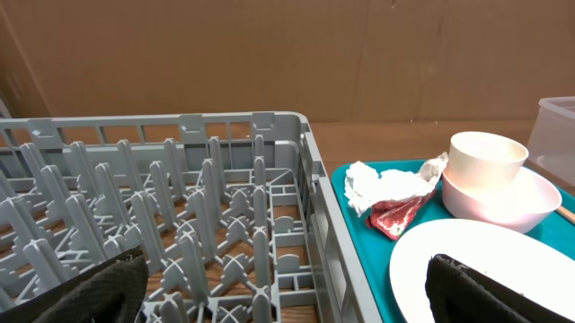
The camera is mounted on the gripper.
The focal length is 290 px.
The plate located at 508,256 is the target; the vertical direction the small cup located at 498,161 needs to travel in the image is down.
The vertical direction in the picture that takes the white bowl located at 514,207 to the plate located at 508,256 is down.
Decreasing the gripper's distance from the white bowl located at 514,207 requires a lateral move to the right.
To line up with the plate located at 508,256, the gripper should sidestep right.
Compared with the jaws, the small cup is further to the right in the image.
